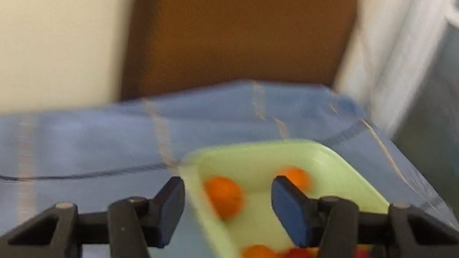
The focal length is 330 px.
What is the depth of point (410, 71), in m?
0.498
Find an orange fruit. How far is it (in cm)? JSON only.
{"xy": [225, 195], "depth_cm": 27.1}
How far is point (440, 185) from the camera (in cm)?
46.9
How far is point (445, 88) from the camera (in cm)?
45.7
